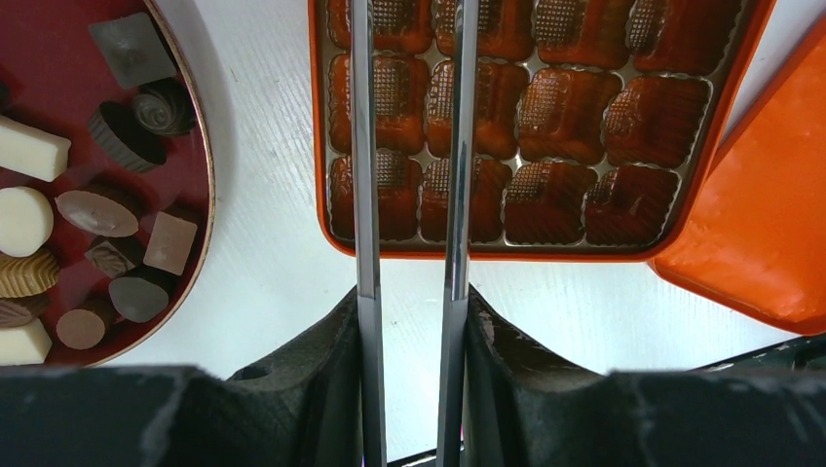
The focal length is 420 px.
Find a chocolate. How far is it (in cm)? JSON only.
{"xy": [141, 289], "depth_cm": 24.0}
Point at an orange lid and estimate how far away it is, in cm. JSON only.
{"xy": [744, 258], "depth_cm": 29.3}
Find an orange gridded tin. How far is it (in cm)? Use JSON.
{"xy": [609, 75], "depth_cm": 18.5}
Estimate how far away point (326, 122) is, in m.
0.18
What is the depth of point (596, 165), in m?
0.20
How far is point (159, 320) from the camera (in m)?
0.24
